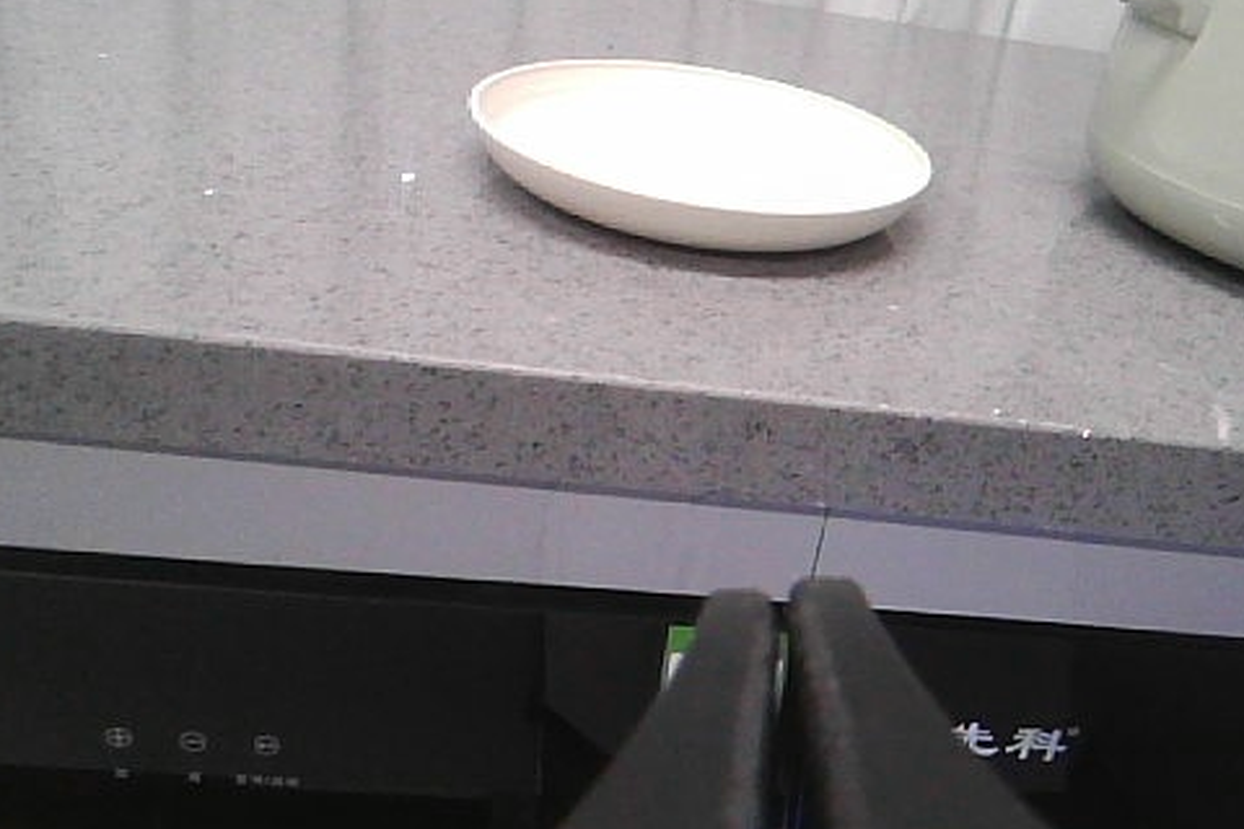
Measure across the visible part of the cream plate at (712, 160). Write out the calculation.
True size: about 18.9 cm
Opposite edges: (471, 112), (918, 201)
Size in the image = sqrt((918 - 471)^2 + (201 - 112)^2) = 456 px
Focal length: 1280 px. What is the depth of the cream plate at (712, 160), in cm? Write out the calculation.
Depth = focal length * true size / size in the image = 1280 * 18.9 / 456 = 53.1 cm
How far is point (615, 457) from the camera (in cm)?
40.3
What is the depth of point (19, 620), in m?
0.418
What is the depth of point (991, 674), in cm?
47.0
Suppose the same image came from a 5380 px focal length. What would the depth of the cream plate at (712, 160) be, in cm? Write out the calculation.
Depth = focal length * true size / size in the image = 5380 * 18.9 / 456 = 223.0 cm
